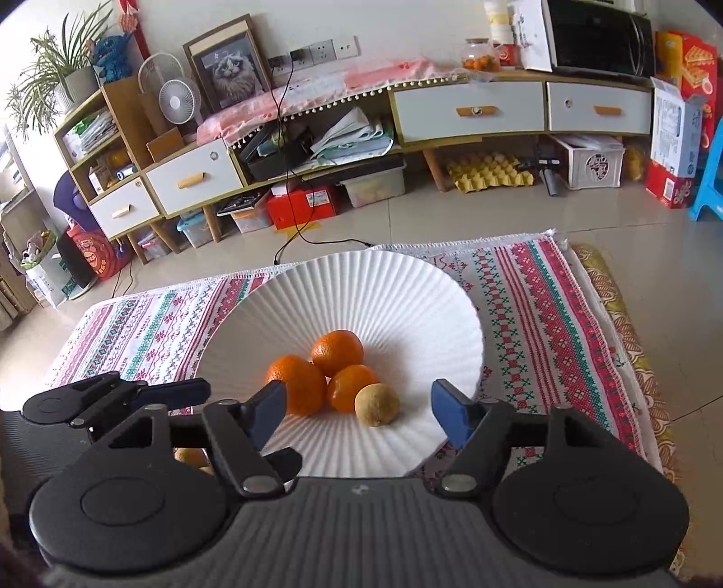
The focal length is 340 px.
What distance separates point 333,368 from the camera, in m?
Around 0.229 m.
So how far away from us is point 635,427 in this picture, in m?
Around 0.150 m.
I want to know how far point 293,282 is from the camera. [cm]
About 29.8 cm.
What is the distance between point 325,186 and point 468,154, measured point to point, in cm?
54.6 cm or so.
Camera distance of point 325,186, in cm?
That's 107.6 cm.
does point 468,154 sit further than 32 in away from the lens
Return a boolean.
True
